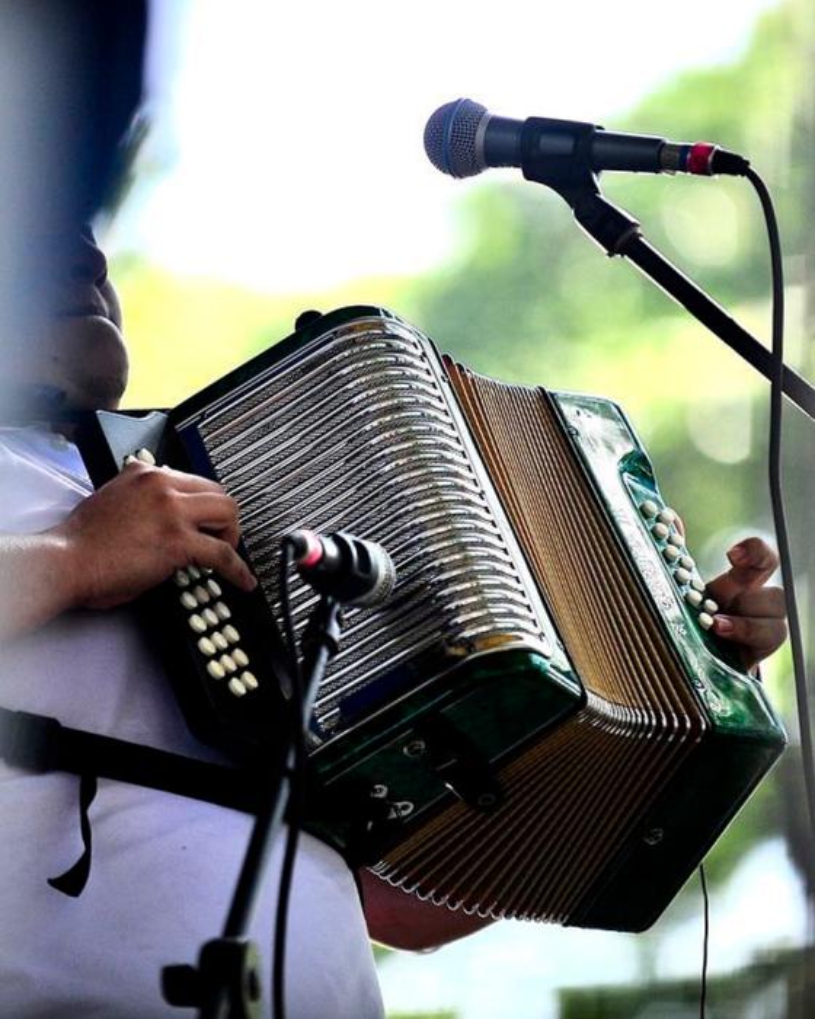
Using depth, how far is the diatonic button accordion near 482,628 from the surface at 639,642? In m, please. Just the number.
Answer:
0.22
Distance of the metal accordion grille near 382,491 from the lens? In m, please. Just the number.
Answer:
1.57
At what distance from the camera does the diatonic button accordion near 482,628 appear? In m, please. Just the number.
Answer:
1.52
Work out how far the surface at 639,642 is from the camera's viewpoint. In m, please. Just the number.
Answer:
1.71
